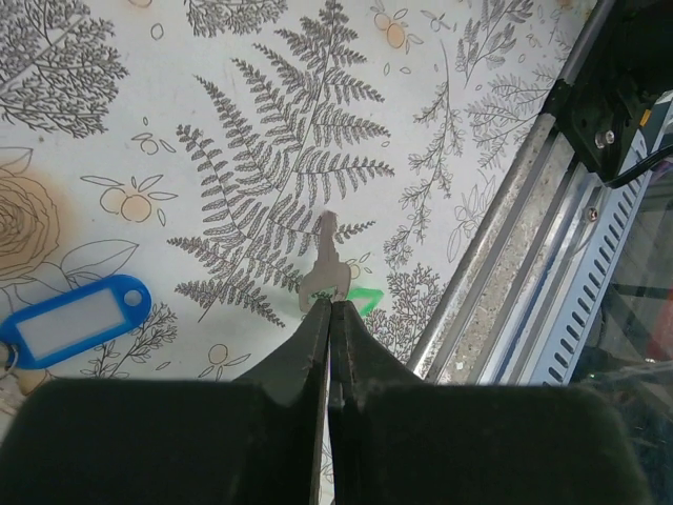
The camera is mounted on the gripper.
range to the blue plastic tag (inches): 6
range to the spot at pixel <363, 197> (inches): 8
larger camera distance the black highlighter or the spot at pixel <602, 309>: Not found.
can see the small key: Yep.
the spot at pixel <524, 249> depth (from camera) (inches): 10
